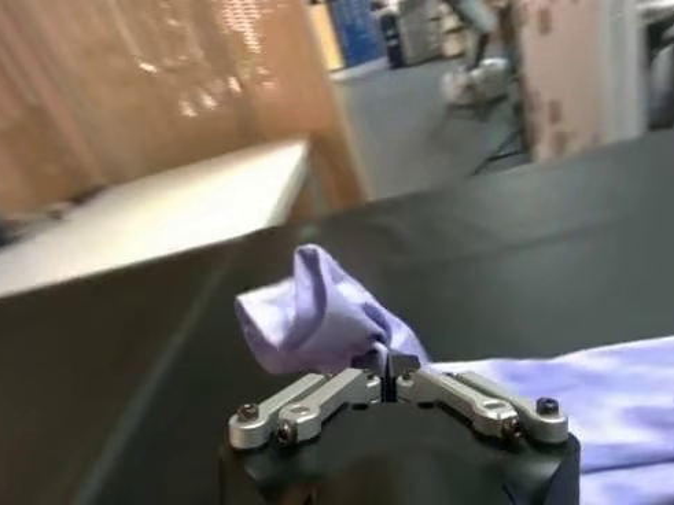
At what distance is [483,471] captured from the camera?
12.9cm

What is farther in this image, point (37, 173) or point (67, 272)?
point (37, 173)

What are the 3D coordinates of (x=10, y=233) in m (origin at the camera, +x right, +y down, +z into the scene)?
(-0.768, -0.043, 1.106)

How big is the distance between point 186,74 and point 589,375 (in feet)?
4.448

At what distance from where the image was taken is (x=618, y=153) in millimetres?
728

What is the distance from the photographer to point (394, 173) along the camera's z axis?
3.396 meters

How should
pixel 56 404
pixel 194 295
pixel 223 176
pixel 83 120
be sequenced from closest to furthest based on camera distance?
pixel 56 404, pixel 194 295, pixel 223 176, pixel 83 120

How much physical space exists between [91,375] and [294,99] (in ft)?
3.209

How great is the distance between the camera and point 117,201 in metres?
1.161

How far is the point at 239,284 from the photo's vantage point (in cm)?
62.2

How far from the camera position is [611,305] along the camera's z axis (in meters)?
0.422

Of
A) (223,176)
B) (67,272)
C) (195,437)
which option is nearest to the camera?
(195,437)

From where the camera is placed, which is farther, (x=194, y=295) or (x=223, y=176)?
(x=223, y=176)

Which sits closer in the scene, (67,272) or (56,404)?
(56,404)

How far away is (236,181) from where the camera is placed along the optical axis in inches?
43.42

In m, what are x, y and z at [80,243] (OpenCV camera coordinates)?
(-0.512, -0.018, 0.933)

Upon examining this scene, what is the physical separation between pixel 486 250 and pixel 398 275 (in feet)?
0.381

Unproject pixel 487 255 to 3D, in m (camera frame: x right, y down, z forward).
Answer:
(0.188, 0.004, 0.549)

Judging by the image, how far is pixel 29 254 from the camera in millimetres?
938

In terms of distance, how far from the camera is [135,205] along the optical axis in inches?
43.48

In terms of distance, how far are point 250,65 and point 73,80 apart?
21.24 inches

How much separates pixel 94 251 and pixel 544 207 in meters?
0.795

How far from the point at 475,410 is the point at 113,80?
59.02 inches
